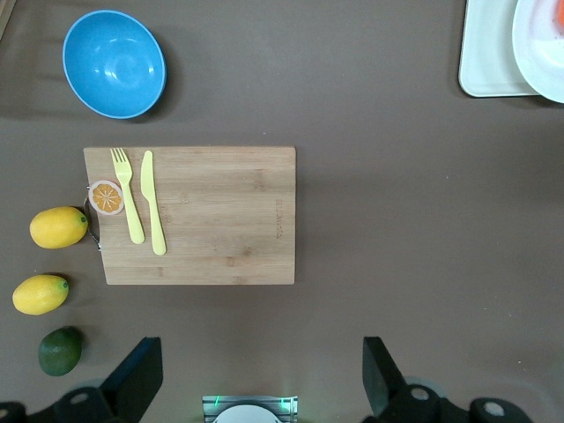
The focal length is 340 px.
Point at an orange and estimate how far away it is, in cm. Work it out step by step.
Pixel: (104, 194)
Edges: (89, 197), (122, 197)
Apparent size = 122 - 89 = 33 px
Actual size: about 5.4 cm
Depth = focal length * actual size / apparent size = 340 * 5.4 / 33 = 55.6 cm
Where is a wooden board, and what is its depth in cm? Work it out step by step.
Pixel: (226, 198)
Edges: (116, 215), (294, 215)
Apparent size = 294 - 116 = 178 px
Actual size: about 29.1 cm
Depth = focal length * actual size / apparent size = 340 * 29.1 / 178 = 55.6 cm
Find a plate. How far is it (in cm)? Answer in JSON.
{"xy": [538, 30], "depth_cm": 49.4}
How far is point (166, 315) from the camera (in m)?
0.63
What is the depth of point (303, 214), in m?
0.57
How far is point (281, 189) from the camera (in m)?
0.55
